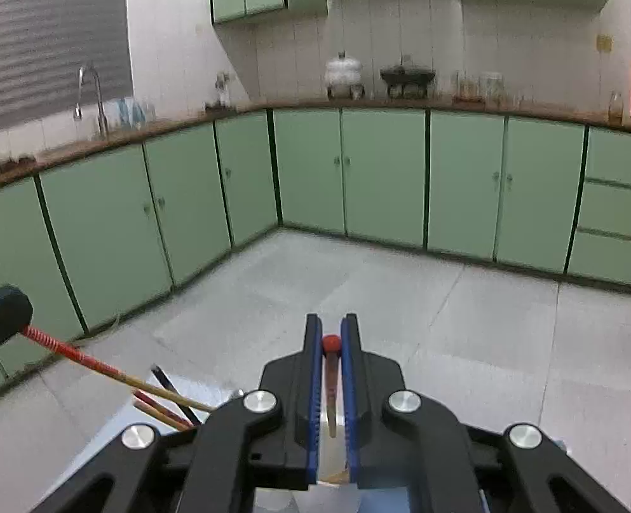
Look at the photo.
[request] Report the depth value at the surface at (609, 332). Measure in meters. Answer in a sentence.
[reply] Its depth is about 1.24 m.
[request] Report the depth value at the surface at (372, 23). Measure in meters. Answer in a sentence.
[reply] Its depth is about 2.09 m.
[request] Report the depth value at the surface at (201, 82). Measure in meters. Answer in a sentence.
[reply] Its depth is about 2.30 m.
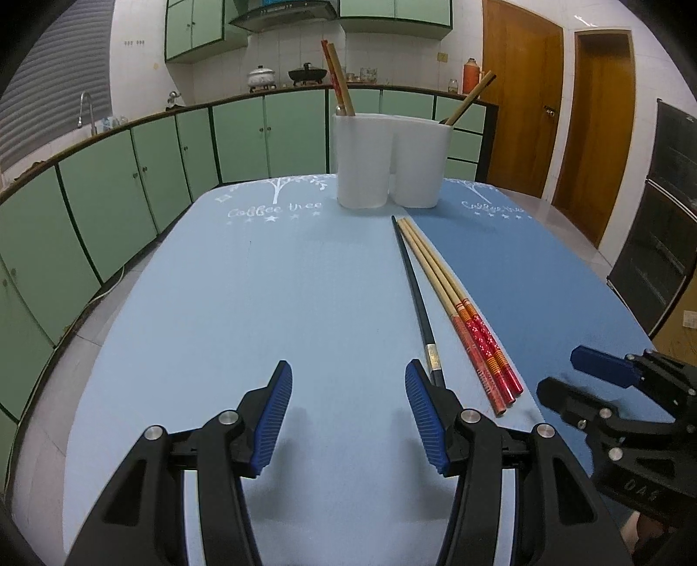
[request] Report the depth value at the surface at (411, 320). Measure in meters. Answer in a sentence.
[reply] Its depth is about 0.19 m.
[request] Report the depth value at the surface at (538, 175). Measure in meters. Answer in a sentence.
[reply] Its depth is about 2.02 m.
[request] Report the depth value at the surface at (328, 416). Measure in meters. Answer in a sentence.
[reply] Its depth is about 0.14 m.
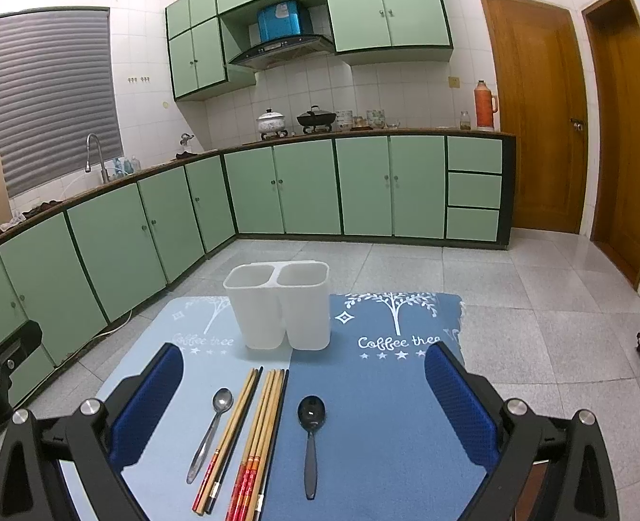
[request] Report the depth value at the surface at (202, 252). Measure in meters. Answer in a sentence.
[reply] Its depth is about 2.05 m.
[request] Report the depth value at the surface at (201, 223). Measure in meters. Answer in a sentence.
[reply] Its depth is about 2.02 m.
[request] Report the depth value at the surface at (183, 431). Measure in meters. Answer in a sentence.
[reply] Its depth is about 0.31 m.
